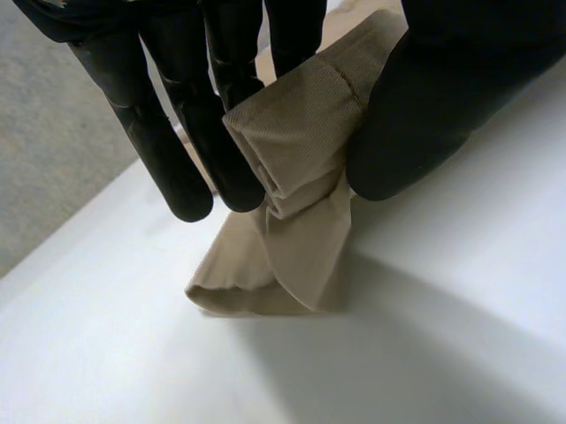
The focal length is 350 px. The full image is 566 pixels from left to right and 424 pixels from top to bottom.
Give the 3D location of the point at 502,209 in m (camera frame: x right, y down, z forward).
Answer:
(0.109, -0.003, 0.172)

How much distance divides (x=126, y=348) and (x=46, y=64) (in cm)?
51.7

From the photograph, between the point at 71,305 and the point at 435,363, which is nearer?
the point at 435,363

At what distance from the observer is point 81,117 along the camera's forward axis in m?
0.58

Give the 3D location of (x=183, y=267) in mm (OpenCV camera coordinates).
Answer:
(-80, 42, 277)

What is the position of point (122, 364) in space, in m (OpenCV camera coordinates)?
(-0.109, 0.102, 0.234)

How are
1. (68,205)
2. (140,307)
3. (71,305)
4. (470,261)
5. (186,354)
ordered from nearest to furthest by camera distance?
1. (470,261)
2. (186,354)
3. (140,307)
4. (71,305)
5. (68,205)

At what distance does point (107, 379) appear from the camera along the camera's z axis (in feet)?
0.76

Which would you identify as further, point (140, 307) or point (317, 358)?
point (140, 307)

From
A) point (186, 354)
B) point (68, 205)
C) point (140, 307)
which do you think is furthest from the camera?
point (68, 205)

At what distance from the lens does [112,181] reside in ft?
2.08

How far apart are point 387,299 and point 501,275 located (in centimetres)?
5.1

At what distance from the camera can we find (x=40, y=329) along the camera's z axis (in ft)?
1.11

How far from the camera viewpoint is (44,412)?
0.24 m

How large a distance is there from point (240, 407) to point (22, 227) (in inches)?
23.46

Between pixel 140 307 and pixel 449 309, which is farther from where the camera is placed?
pixel 140 307

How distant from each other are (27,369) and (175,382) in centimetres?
18.8

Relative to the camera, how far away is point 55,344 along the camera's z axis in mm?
301

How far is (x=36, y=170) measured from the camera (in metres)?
0.57

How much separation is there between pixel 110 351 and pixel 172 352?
69mm

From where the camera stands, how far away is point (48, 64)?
542 mm

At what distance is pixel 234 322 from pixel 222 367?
0.089ft

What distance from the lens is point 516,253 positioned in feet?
0.51
